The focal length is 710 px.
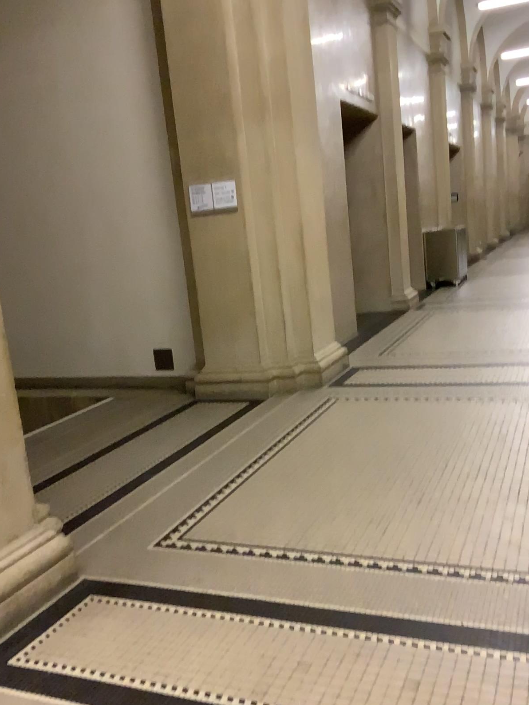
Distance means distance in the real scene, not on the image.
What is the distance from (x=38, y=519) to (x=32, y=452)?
191 centimetres

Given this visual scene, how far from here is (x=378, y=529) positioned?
3228 mm

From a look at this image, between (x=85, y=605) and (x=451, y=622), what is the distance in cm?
143

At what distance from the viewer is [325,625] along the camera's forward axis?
8.25ft

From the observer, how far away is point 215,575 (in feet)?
9.72

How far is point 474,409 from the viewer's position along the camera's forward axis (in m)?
4.95

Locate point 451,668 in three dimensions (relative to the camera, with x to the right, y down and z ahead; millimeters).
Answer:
(586, 991, 2209)

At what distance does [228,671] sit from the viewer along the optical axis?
2274mm

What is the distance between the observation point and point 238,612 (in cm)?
267

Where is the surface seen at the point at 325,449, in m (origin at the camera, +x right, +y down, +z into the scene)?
(0.38, 0.60, 4.40)

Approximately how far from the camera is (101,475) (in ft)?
14.2

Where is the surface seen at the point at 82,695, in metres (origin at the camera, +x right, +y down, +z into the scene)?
(-0.58, 1.10, 2.25)

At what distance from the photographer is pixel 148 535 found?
3.41 metres

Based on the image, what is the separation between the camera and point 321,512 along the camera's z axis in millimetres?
3471

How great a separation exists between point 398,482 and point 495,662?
157 cm
